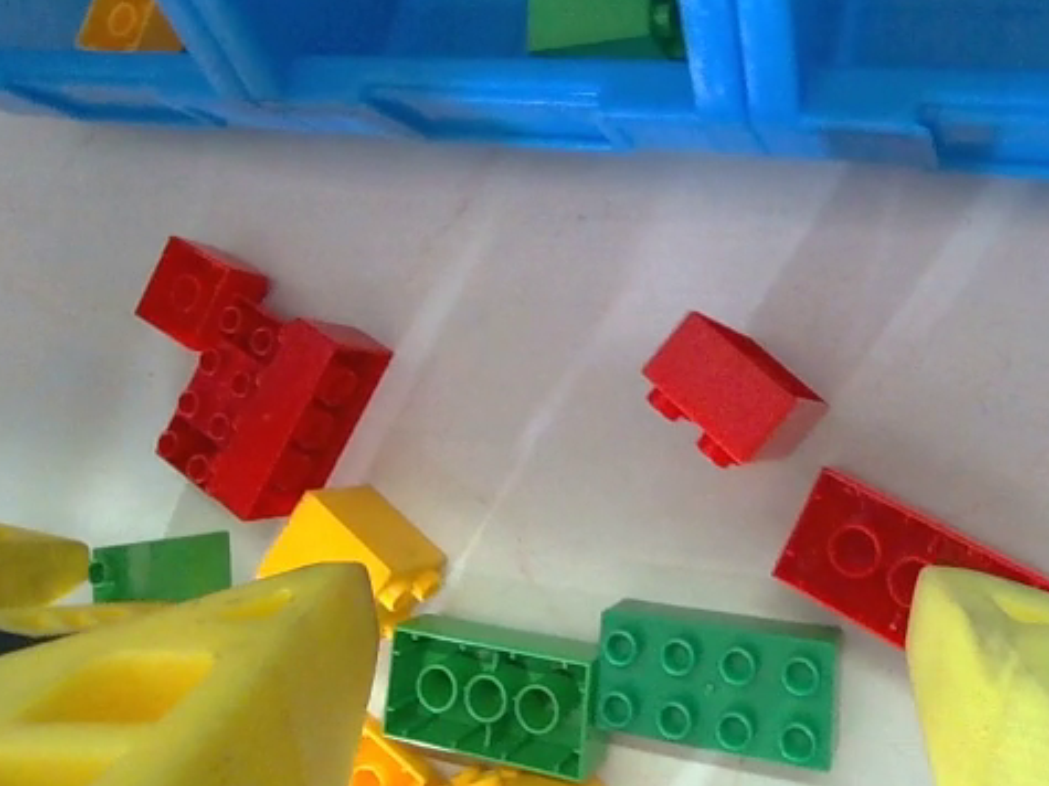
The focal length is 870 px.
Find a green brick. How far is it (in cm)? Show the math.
Pixel: (740, 685)
Edges: (600, 668), (834, 699)
Size in pixels = √((834 − 600)² + (699 − 668)²) = 236 px
True size ≈ 6.2 cm
Depth = focal length × true size / size in pixels = 870 × 6.2 / 236 = 22.9 cm
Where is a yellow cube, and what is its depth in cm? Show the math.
Pixel: (354, 524)
Edges: (289, 519), (438, 587)
Size in pixels = √((438 − 289)² + (587 − 519)²) = 164 px
True size ≈ 4.9 cm
Depth = focal length × true size / size in pixels = 870 × 4.9 / 164 = 26.0 cm
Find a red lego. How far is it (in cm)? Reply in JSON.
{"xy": [860, 546], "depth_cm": 21.9}
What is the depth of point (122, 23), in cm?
32.6
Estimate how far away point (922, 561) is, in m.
0.213
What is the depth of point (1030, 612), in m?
0.081
